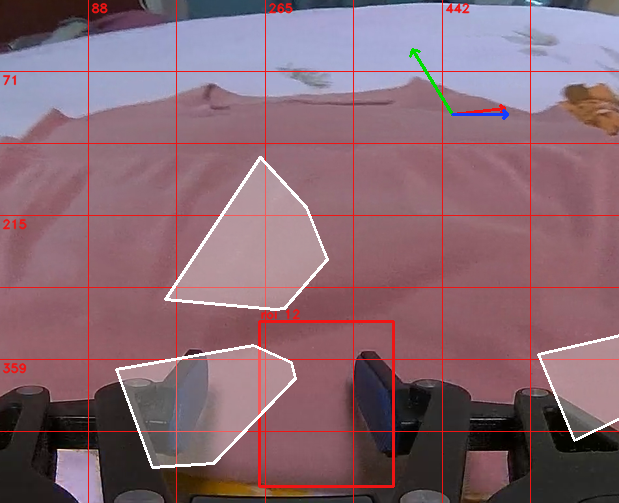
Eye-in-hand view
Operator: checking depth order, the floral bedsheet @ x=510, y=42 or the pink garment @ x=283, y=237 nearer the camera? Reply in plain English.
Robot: The pink garment, it seems.
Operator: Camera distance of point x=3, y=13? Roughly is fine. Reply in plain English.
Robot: Close to 131 centimetres.
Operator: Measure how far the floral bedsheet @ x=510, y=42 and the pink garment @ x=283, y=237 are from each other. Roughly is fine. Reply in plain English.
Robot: 32 centimetres or so.
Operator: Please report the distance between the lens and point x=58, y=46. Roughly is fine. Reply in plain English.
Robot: Close to 55 centimetres.
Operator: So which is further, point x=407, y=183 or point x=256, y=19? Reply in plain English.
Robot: It's point x=256, y=19.
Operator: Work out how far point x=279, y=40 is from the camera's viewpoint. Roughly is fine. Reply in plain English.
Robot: It's 44 centimetres away.
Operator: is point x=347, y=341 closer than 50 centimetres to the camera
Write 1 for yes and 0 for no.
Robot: 1
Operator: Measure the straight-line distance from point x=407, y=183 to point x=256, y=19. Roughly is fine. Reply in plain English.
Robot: The distance is about 33 centimetres.
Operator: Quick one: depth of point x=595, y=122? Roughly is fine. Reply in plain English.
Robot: It's 32 centimetres away.
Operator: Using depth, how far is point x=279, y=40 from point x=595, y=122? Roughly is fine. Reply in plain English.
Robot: My estimate is 30 centimetres.
